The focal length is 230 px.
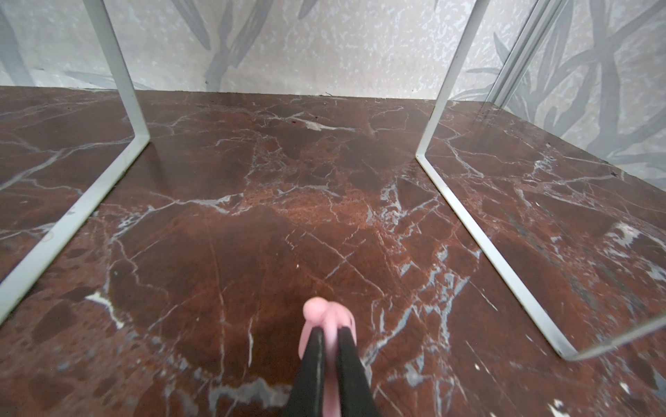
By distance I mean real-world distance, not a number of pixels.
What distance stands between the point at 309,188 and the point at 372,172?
0.072 metres

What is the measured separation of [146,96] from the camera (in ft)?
0.927

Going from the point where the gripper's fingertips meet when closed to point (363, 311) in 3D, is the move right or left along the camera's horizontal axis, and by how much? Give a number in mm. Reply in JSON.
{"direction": "right", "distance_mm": 19}

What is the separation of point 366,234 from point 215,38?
1.094ft

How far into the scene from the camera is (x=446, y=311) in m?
0.139

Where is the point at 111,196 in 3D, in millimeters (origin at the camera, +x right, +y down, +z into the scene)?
(-155, -7, 164)

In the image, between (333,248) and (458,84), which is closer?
(333,248)

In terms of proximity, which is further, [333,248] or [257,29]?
[257,29]

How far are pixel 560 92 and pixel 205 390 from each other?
684 millimetres

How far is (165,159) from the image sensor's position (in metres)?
0.202

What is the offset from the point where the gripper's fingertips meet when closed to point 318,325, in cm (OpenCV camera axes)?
(-0.5, -0.6, 0.1)

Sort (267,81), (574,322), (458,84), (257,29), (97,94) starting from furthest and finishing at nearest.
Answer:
1. (458,84)
2. (267,81)
3. (257,29)
4. (97,94)
5. (574,322)

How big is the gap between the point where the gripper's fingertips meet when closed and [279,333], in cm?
3.6

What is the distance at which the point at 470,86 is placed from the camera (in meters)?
0.525

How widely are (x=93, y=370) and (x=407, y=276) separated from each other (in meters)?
0.160

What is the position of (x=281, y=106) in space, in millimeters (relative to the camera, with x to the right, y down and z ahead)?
(-70, -129, 322)

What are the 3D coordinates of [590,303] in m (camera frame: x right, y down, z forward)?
(0.178, 0.062, 0.160)

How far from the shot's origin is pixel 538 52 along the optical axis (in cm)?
48.5

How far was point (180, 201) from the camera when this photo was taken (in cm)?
17.0

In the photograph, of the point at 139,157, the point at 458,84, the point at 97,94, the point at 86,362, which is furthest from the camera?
the point at 458,84

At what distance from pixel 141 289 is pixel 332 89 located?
39.2 cm

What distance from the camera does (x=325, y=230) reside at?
172 mm

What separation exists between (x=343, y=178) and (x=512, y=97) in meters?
0.555

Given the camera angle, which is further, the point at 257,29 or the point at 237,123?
the point at 257,29

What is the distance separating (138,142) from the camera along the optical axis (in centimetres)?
20.7

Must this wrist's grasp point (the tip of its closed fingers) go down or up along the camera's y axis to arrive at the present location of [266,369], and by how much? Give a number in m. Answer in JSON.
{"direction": "down", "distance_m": 0.018}

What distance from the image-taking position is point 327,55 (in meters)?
0.384
